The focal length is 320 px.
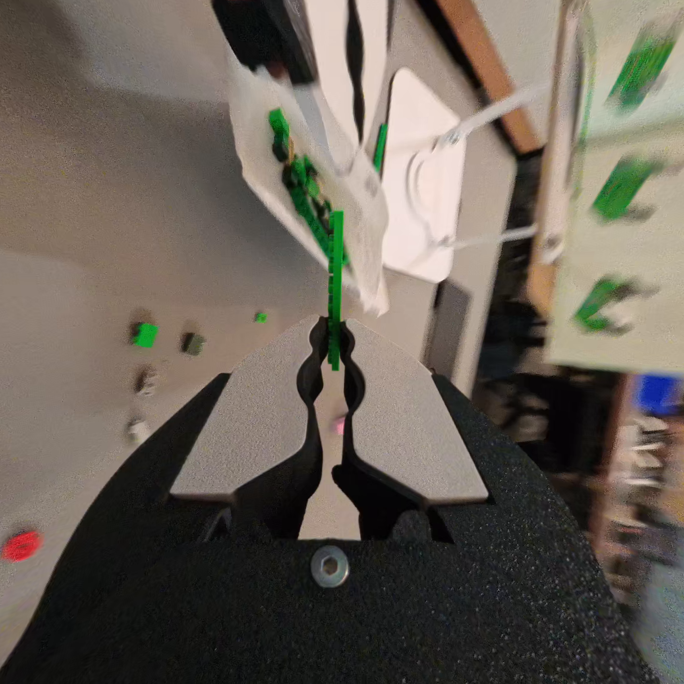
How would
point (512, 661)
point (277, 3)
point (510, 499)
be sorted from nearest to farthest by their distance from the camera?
point (512, 661)
point (510, 499)
point (277, 3)

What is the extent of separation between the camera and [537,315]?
1.89 metres

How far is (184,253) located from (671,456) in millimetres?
1663

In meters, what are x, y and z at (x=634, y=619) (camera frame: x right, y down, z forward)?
(2.391, 2.281, 2.693)

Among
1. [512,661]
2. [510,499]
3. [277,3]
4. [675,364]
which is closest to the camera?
[512,661]

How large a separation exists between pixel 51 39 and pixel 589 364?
1.511ft

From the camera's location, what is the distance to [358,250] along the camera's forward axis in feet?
0.61

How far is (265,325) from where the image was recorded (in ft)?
0.96

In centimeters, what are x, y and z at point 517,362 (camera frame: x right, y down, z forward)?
(104.2, 11.8, 196.0)

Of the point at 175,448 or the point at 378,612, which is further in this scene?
the point at 175,448

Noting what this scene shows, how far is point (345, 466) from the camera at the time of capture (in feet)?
0.24

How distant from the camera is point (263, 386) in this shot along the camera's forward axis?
0.09 m

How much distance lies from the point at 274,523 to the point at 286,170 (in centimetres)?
30.9

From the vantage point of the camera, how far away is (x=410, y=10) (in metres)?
0.38

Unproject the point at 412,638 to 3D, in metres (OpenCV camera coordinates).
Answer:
(0.009, 0.039, 0.042)

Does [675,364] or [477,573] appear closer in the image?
[477,573]

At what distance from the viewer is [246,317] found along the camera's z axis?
0.28m

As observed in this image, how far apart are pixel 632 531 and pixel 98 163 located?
2.15 metres

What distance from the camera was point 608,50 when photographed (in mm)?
259

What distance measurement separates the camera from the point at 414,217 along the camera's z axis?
16.50 inches

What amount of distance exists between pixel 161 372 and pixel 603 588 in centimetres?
25.8

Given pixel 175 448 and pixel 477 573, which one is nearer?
pixel 477 573

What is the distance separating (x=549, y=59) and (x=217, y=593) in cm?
80.5
